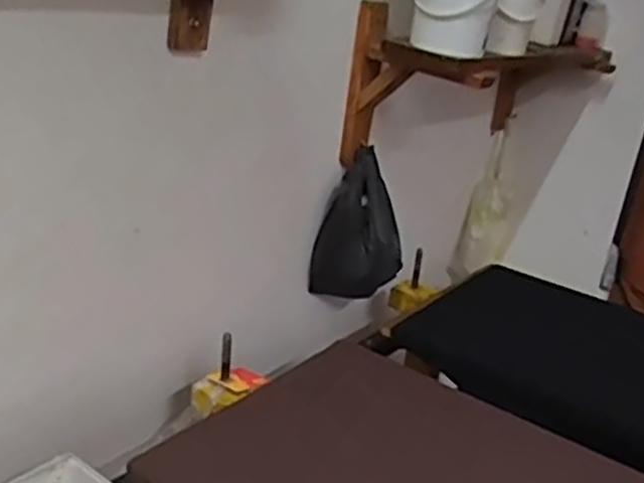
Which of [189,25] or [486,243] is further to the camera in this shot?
[486,243]

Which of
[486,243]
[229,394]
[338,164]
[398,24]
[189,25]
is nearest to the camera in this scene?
[189,25]

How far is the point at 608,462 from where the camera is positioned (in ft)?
3.009

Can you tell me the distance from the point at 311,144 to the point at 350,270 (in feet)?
0.719

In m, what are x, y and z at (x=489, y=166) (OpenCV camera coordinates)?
(0.368, -0.165, 1.651)

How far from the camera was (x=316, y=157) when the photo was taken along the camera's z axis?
1167mm

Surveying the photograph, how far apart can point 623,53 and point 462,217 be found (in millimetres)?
485

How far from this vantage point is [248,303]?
1.184 m

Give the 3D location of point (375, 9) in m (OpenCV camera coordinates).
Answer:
(0.080, -0.343, 1.113)

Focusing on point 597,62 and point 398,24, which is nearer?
point 398,24

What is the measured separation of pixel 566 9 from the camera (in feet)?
4.326

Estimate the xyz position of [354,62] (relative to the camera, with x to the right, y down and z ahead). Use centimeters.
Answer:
(4.9, -26.9, 113.6)

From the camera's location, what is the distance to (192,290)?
3.689ft

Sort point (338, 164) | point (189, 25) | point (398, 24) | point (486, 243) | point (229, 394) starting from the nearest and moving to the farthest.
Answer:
point (189, 25)
point (229, 394)
point (398, 24)
point (338, 164)
point (486, 243)

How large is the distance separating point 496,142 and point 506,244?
21.9cm

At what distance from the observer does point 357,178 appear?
1.188m

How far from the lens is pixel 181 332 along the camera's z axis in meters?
1.144

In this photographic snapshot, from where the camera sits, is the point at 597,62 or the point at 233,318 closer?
the point at 233,318

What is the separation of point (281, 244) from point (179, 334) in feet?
0.698

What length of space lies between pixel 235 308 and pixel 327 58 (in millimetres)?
405

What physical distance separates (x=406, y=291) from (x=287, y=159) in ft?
1.189

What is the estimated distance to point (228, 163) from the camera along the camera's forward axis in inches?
42.40

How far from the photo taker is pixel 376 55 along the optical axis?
1.108 metres
